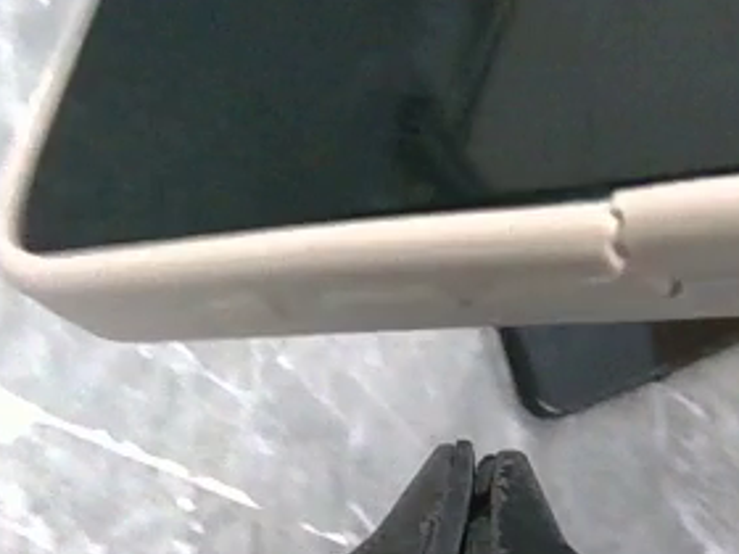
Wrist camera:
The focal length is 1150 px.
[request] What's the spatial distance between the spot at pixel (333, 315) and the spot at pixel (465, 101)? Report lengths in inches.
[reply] 0.7 inches
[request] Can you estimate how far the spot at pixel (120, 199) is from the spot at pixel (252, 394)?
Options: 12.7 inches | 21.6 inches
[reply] 12.7 inches
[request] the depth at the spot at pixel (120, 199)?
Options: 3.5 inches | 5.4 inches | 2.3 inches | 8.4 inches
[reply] 3.5 inches
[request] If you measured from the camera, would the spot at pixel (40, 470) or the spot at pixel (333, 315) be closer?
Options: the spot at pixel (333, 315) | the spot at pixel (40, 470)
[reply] the spot at pixel (333, 315)
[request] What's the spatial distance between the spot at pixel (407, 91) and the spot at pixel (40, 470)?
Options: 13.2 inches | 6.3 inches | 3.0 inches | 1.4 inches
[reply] 13.2 inches
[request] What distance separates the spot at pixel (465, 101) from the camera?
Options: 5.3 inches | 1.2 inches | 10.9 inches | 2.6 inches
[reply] 2.6 inches
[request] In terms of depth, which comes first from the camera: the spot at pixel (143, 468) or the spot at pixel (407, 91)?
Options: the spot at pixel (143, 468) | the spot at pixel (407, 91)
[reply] the spot at pixel (407, 91)
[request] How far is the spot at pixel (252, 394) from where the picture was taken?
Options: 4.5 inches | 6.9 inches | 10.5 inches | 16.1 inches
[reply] 16.1 inches
